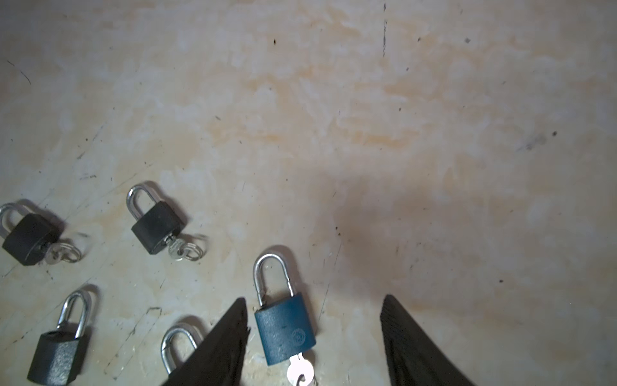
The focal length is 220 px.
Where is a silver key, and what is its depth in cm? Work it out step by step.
Pixel: (299, 371)
Edge pixels: (287, 369), (313, 369)
Span in the image = 313 − 287 = 26 px
Actual span ≈ 2.0 cm
Depth = focal length × actual span / span in the image = 220 × 2.0 / 26 = 16.9 cm
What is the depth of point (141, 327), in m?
0.173
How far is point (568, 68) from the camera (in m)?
0.205
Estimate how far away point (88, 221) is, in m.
0.193
